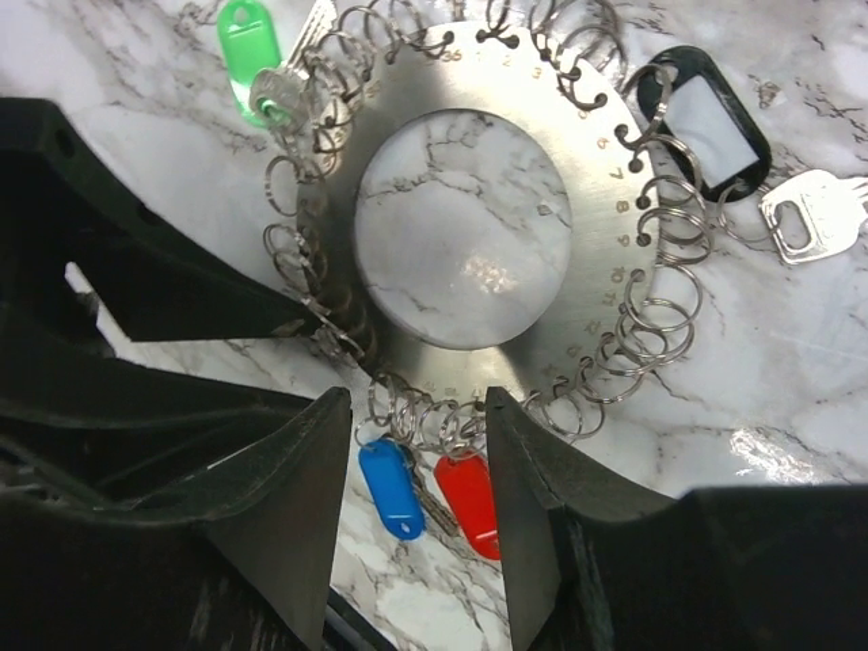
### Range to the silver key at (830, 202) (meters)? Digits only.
0.147

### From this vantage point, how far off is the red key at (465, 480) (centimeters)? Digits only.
21.5

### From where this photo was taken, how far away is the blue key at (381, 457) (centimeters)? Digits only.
22.9

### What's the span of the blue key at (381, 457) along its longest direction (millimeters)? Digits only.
47

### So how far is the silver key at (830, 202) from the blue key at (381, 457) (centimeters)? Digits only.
18.1

